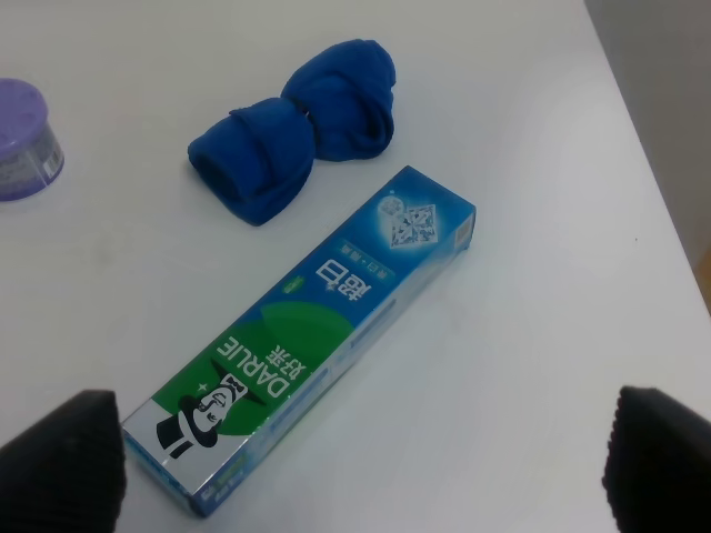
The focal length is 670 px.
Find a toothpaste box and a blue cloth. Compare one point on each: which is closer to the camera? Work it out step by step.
Toothpaste box: pixel (203, 432), depth ≈ 34.0 cm
Blue cloth: pixel (331, 116), depth ≈ 48.1 cm
Compare the depths: 34.0 < 48.1
Answer: toothpaste box
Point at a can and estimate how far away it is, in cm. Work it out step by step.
Location: (30, 152)
Edges: (32, 84), (32, 194)
Span in pixels = 194 − 84 = 110 px
Real span ≈ 7.6 cm
Depth = focal length × real span ÷ span in pixels = 670 × 7.6 ÷ 110 = 46.3 cm
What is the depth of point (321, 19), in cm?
61.3
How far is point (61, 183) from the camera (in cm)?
49.1
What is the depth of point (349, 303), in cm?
38.4
